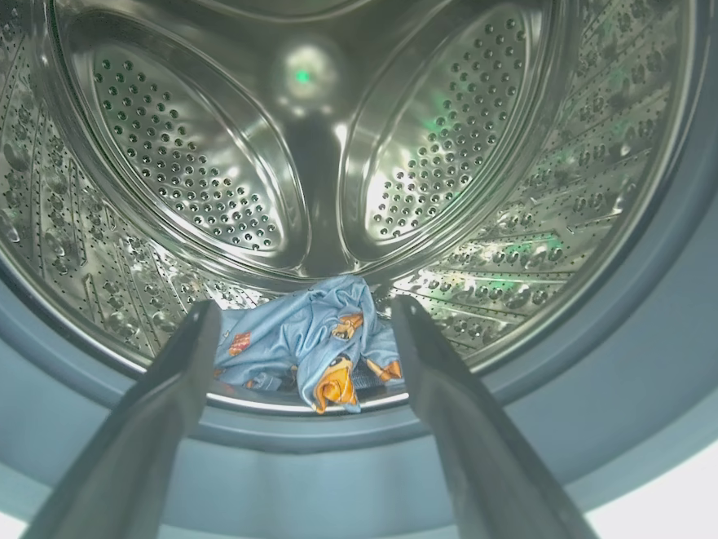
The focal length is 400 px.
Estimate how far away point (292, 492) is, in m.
0.20
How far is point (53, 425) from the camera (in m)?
0.17
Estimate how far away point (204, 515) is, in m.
0.18
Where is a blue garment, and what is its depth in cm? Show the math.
Position in the image: (279, 337)
Opposite edges: (287, 295), (315, 388)
Size in the image = √((315 - 287)² + (388 - 295)²) = 97 px
Physical size ≈ 6.8 cm
Distance from the camera = focal length × physical size / size in the image = 400 × 6.8 / 97 = 28.0 cm
